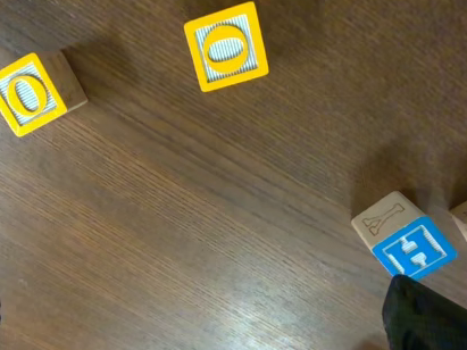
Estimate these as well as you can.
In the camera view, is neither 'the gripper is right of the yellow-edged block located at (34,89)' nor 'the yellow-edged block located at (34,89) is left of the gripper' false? yes
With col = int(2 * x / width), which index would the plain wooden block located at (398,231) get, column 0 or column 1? column 1
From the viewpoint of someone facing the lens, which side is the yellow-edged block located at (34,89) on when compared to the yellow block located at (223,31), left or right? right
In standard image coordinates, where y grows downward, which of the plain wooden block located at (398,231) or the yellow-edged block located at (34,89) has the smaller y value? the yellow-edged block
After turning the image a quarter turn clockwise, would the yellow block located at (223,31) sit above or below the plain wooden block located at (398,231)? above
